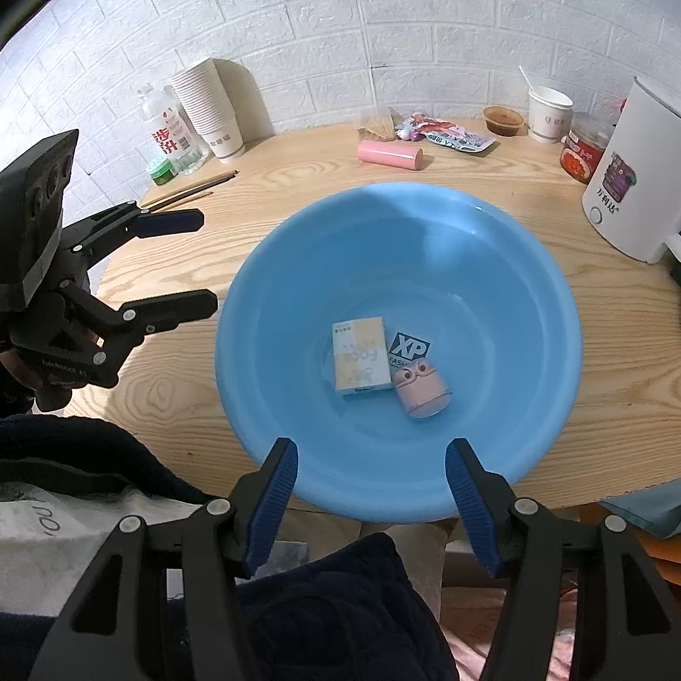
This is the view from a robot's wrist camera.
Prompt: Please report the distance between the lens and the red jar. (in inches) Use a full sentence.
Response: Looking through the camera, the red jar is about 12.5 inches away.

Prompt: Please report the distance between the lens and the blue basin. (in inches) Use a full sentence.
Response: Looking through the camera, the blue basin is about 10.2 inches away.

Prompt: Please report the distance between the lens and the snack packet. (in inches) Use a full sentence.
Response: Looking through the camera, the snack packet is about 16.3 inches away.

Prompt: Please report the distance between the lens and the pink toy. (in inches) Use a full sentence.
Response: Looking through the camera, the pink toy is about 9.8 inches away.

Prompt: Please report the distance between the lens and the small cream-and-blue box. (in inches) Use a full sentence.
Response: Looking through the camera, the small cream-and-blue box is about 10.3 inches away.

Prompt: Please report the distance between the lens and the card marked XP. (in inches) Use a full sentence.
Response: Looking through the camera, the card marked XP is about 11.2 inches away.

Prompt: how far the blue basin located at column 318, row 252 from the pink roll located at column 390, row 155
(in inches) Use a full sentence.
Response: In the real scene, the blue basin and the pink roll are separated by 9.0 inches, point to point.

